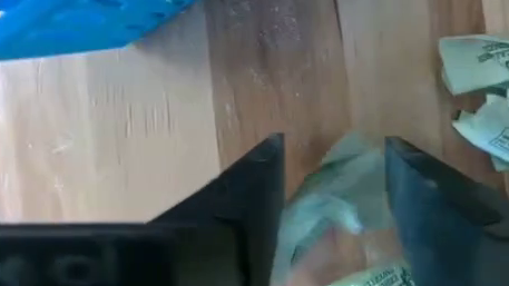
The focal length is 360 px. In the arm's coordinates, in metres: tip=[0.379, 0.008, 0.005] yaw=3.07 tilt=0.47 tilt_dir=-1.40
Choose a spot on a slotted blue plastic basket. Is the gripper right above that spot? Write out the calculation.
Slotted blue plastic basket: at (28, 11)
Where the gripper would land: (340, 155)
Offset right in the image ≈ -0.053 m
Offset up in the image ≈ 0.028 m
Image right, in the arm's axes = (cos(yaw), sin(yaw)) = (cos(3.07), sin(3.07)) = (-0.997, 0.072)
Image up, in the arm's axes = (-sin(yaw), cos(yaw)) = (-0.072, -0.997)
Move = offset right × image right + offset up × image up = -0.053 × (-0.997, 0.072) + 0.028 × (-0.072, -0.997) = (0.051, -0.032) m
New position = tip + move = (0.379, 0.008) + (0.051, -0.032) = (0.430, -0.024) m
Distance to move = √(0.051² + (-0.032)²) = 0.060 m
Lined up (within 0.02 m)? 0.060 ≥ 0.02, so no
